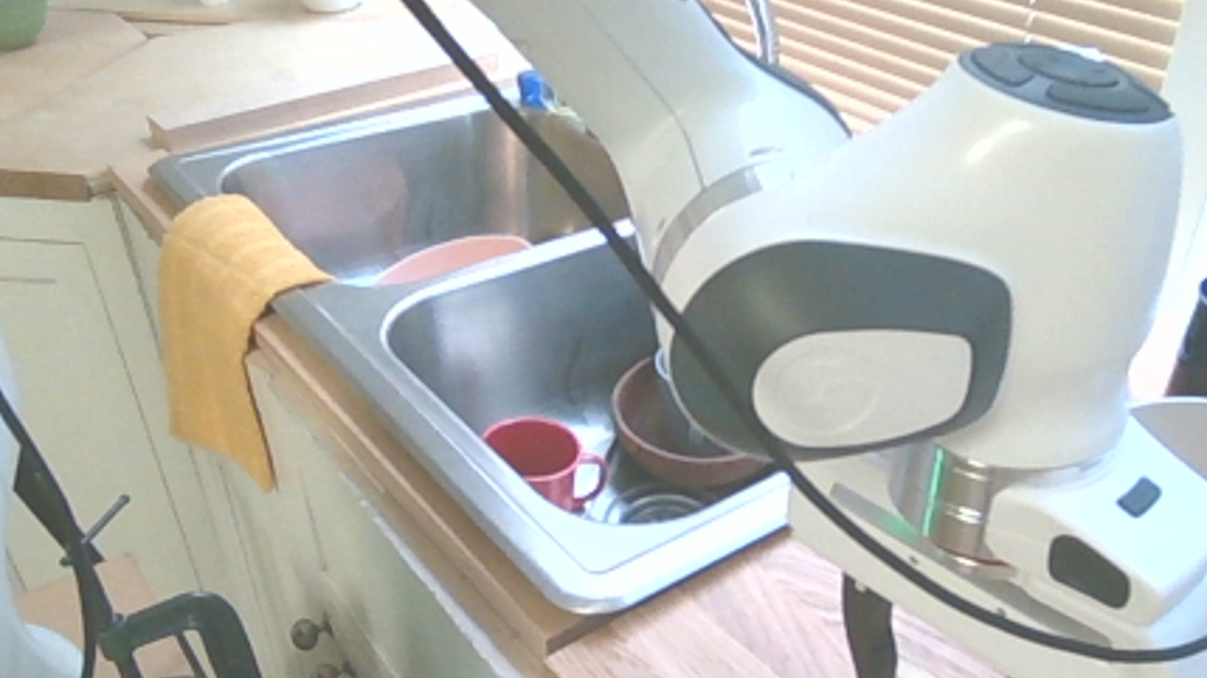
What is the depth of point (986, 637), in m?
0.472
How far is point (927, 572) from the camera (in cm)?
48.2
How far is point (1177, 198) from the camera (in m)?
0.349
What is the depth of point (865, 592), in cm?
53.4
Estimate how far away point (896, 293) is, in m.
0.334
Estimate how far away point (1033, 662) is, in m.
0.456
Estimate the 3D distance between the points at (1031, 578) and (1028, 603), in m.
0.029
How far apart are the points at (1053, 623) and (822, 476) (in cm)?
11.9
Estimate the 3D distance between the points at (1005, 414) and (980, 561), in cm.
8.0
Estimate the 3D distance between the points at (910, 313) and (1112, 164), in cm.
7.4
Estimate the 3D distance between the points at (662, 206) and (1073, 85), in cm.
14.2
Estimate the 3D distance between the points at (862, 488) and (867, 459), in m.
0.016
